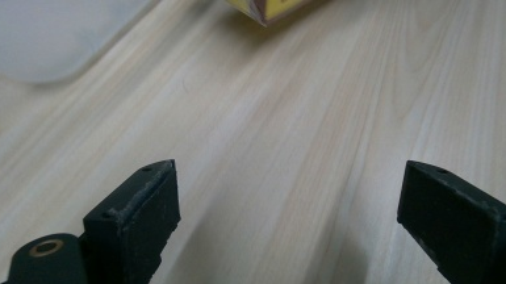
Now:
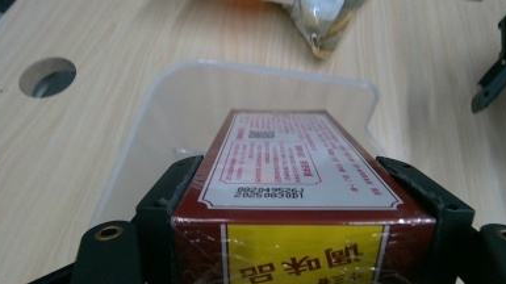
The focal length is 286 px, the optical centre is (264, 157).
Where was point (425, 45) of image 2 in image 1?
out of view
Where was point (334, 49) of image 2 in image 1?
out of view
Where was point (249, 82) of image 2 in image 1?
out of view
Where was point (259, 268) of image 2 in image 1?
moved
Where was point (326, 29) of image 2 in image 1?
out of view
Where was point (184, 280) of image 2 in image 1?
on the gripper
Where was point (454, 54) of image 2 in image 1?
out of view
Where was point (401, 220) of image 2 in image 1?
out of view
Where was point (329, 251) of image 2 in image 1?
moved
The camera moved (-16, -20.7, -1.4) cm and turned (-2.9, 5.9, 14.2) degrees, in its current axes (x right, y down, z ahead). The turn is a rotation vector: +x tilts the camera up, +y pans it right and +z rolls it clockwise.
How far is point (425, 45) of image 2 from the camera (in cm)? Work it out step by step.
Same point in image 1: out of view, so can't triangulate
Depth ≈ 30.8 cm
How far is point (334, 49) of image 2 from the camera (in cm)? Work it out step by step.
Same point in image 1: out of view, so can't triangulate
Depth ≈ 29.6 cm
